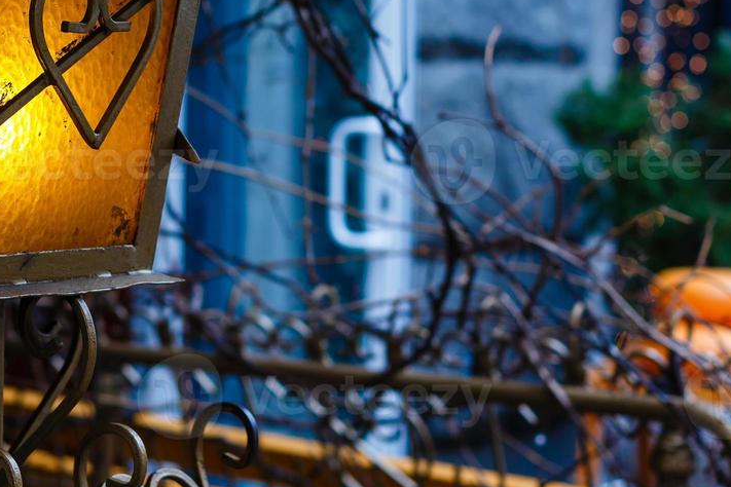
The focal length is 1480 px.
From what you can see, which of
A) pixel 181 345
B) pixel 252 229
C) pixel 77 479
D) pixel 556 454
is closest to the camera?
pixel 77 479

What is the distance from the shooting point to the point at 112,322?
9.15 ft

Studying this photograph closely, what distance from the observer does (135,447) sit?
1.06 m

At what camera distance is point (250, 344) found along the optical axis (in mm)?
2646

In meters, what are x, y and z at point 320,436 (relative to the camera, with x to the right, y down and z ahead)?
(-0.08, 0.33, 2.56)

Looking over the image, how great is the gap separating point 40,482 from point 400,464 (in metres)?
0.72

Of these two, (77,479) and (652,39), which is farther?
(652,39)

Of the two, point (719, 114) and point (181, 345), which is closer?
point (181, 345)

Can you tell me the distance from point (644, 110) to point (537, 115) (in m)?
0.48

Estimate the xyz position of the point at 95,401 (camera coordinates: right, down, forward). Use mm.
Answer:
(-520, 304, 2831)

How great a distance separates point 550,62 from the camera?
5921 mm

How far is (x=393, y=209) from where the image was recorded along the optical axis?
494 centimetres

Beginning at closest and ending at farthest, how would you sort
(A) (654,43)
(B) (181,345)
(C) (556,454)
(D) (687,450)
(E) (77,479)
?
(E) (77,479) → (D) (687,450) → (B) (181,345) → (C) (556,454) → (A) (654,43)

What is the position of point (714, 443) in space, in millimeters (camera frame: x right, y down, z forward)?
(549, 316, 2405)

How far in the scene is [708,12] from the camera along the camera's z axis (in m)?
7.39

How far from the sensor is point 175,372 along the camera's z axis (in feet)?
8.85

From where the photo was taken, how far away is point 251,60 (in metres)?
4.67

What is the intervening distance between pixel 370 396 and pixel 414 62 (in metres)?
2.58

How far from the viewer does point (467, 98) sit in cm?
545

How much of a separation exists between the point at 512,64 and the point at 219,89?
1.44 m

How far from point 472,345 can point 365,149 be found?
8.40ft

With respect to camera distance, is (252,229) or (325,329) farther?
(252,229)

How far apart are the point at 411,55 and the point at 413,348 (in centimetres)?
261
